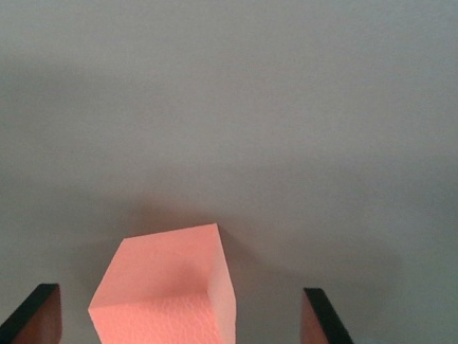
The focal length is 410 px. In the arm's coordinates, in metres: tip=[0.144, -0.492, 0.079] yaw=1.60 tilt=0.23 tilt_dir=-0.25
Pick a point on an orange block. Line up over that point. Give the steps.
Orange block: pixel (168, 310)
Spot straight below the gripper: (184, 291)
Error right in the image ≈ -0.006 m
Error up in the image ≈ -0.007 m
Image right, in the arm's axes = (cos(yaw), sin(yaw)) = (cos(1.60), sin(1.60)) = (-0.029, 1.000)
Image up, in the arm's axes = (-sin(yaw), cos(yaw)) = (-1.000, -0.029)
Move = error right × image right + error up × image up = -0.006 × (-0.029, 1.000) + (-0.007) × (-1.000, -0.029) = (0.007, -0.006) m
Goal = tip + move = (0.144, -0.492) + (0.007, -0.006) = (0.151, -0.498) m
Length of the move = √(0.007² + (-0.006)²) = 0.009 m
Lined up to begin with (within 0.02 m)? 0.009 < 0.02, so yes
